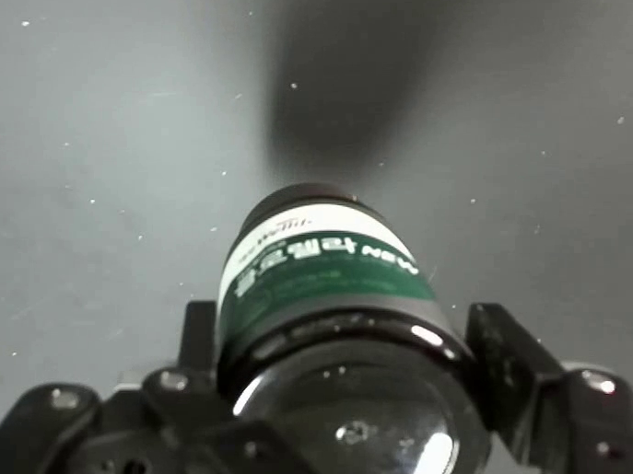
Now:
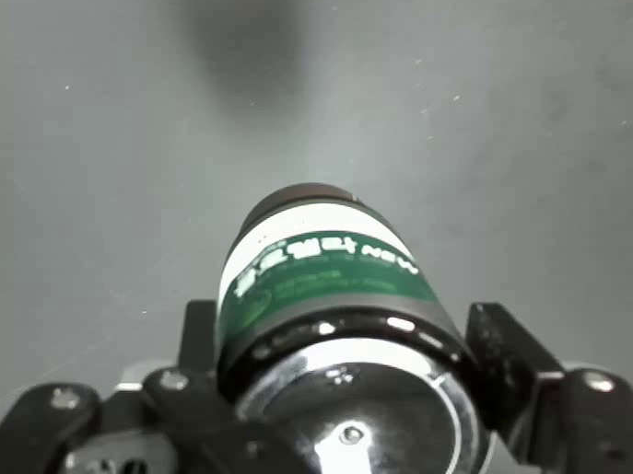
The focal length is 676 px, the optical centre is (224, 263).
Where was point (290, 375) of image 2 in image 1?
moved
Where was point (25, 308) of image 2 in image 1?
out of view
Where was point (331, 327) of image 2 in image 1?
moved
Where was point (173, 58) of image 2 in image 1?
out of view
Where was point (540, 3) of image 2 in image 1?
[99, 303]
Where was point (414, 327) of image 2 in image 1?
moved
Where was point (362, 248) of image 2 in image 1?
moved
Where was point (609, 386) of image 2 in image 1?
on the gripper
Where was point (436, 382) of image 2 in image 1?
moved
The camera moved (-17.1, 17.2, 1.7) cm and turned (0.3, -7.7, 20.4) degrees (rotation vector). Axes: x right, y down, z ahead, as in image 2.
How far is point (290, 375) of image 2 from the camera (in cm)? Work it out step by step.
Same point in image 1: it moved, so can't triangulate
Depth ≈ 13.9 cm
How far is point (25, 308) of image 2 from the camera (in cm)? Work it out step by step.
Same point in image 1: out of view, so can't triangulate
Depth ≈ 43.9 cm
